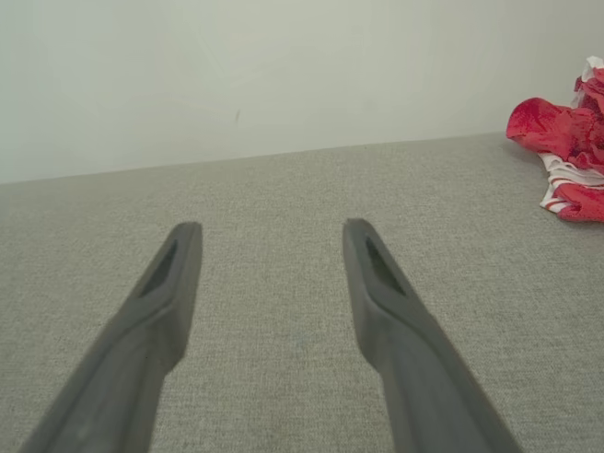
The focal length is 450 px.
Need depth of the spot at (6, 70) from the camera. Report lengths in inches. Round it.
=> ~24 in
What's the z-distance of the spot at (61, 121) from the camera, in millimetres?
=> ~640 mm
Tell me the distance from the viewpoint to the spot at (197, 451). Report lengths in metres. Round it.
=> ~0.19 m
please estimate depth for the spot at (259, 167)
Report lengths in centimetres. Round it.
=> ~43 cm
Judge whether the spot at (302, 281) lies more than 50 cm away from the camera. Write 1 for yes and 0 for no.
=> 0
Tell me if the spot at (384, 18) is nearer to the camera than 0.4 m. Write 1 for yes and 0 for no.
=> 0
